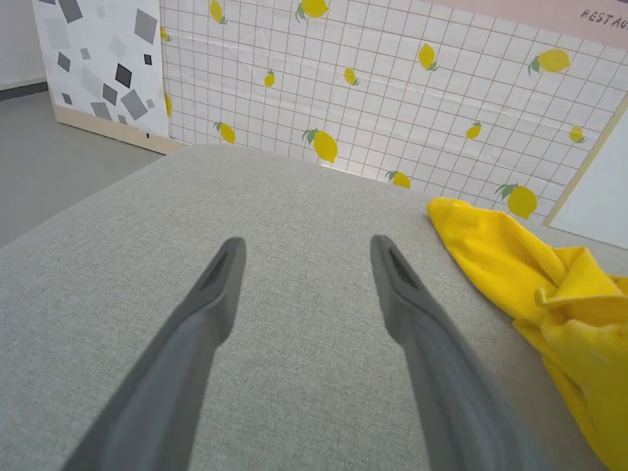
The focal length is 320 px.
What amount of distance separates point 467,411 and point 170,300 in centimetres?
23.2

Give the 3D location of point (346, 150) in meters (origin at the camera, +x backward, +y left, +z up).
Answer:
(-0.984, -0.100, 0.263)

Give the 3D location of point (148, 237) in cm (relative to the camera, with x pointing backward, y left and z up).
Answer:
(-29.5, 15.8, -0.2)

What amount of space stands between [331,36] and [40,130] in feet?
3.966

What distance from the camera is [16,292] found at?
0.750ft

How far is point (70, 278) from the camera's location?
245 millimetres

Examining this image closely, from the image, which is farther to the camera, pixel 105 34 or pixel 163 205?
pixel 105 34

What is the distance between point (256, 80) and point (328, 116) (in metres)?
0.243

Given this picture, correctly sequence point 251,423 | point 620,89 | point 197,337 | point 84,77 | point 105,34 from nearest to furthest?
point 197,337, point 251,423, point 620,89, point 105,34, point 84,77

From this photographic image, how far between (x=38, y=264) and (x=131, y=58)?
1.025m

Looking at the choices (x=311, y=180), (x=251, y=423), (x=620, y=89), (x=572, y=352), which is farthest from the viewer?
(x=620, y=89)

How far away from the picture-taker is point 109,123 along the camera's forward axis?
45.62 inches

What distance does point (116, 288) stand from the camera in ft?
0.800

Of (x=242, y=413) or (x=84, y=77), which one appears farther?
(x=84, y=77)

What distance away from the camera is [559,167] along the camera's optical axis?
2.815 ft

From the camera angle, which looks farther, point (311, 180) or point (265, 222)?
point (311, 180)

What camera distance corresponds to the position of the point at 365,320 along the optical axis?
0.842 ft

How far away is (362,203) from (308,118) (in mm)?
643

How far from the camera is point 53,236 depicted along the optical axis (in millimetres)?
285

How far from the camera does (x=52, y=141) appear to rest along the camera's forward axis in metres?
1.129

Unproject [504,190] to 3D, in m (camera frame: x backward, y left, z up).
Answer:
(-0.927, -0.543, 0.129)

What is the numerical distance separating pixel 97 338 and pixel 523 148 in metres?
1.002

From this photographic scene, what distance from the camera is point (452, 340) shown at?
0.222 ft
